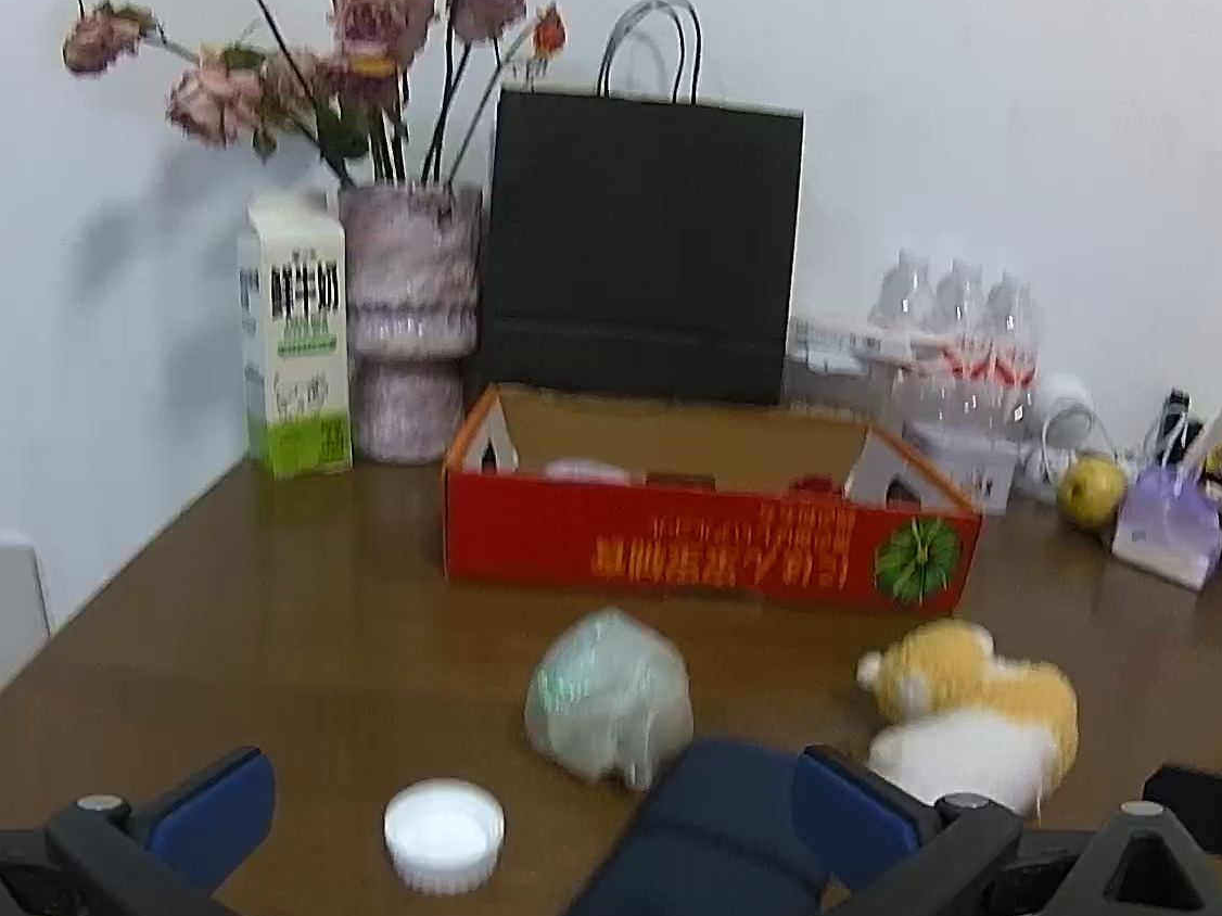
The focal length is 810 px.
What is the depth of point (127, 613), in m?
0.432
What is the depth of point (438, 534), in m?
0.559
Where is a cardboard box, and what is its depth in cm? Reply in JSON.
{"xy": [714, 508], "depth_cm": 45.7}
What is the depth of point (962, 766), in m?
0.256
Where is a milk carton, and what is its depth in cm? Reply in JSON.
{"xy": [293, 247], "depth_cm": 59.2}
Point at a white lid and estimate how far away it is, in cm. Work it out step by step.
Location: (443, 826)
Edges: (384, 836), (501, 836)
Apparent span = 501 - 384 = 117 px
Actual span ~ 4.1 cm
Depth = focal length * actual span / apparent span = 810 * 4.1 / 117 = 28.4 cm
